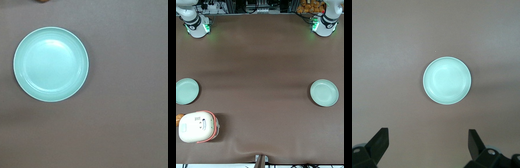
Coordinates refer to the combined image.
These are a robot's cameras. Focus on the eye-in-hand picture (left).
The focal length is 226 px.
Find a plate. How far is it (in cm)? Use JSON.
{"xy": [51, 64], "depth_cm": 61.8}
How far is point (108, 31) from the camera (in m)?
0.603
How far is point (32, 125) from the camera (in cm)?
66.8
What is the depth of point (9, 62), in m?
0.624
